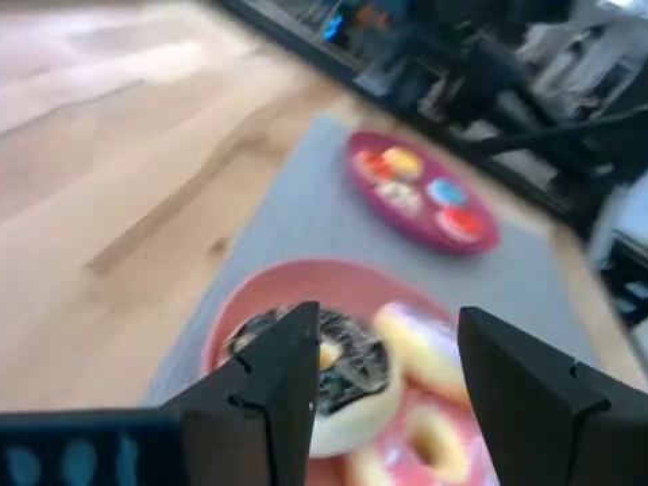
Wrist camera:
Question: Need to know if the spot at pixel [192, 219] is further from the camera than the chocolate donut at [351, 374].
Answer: Yes.

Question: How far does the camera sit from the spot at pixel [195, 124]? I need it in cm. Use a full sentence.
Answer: Along the camera's viewing axis, the spot at pixel [195, 124] is 35.6 centimetres out.

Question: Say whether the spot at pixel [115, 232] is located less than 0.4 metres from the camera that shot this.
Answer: Yes.

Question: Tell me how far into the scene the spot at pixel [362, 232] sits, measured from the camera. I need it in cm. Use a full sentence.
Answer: The z-distance from the camera to the spot at pixel [362, 232] is 35.7 centimetres.

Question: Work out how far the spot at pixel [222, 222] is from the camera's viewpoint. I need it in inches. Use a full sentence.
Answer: The spot at pixel [222, 222] is at a depth of 11.5 inches.

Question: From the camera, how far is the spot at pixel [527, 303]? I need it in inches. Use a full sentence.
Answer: Relative to the camera, the spot at pixel [527, 303] sits at a depth of 15.7 inches.

